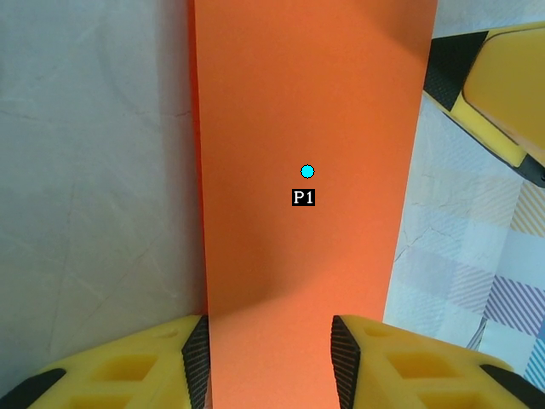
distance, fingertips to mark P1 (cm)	4.8
